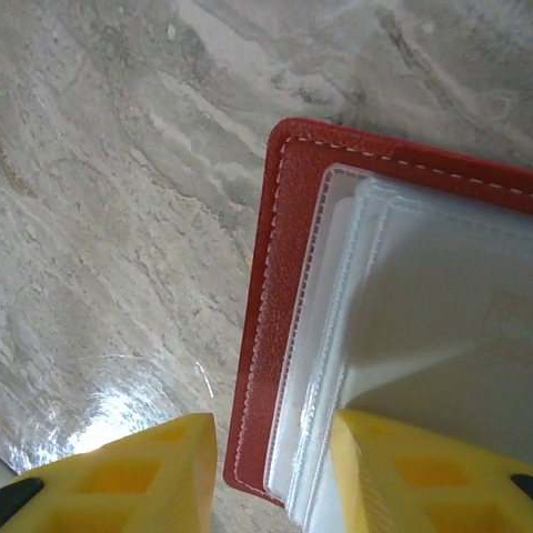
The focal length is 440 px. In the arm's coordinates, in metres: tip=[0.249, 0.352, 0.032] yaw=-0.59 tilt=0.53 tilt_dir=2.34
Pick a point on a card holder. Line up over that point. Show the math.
Card holder: pixel (282, 222)
Going straight down, the gripper lands at: (294, 409)
Offset right in the picture ~ -0.003 m
Offset up in the picture ~ 0.044 m
Picture right, in the arm's axes = (cos(yaw), sin(yaw)) = (cos(-0.59), sin(-0.59)) = (0.831, -0.556)
Picture up, in the arm's axes = (-sin(yaw), cos(yaw)) = (0.556, 0.831)
Move = offset right * picture right + offset up * picture up = -0.003 * (0.831, -0.556) + 0.044 * (0.556, 0.831) = (0.022, 0.038) m
New position = tip + move = (0.249, 0.352) + (0.022, 0.038) = (0.271, 0.390) m
Distance to move = sqrt(0.022**2 + 0.038**2) = 0.044 m
Lined up before moving (within 0.02 m)? 0.044 >= 0.02, so no
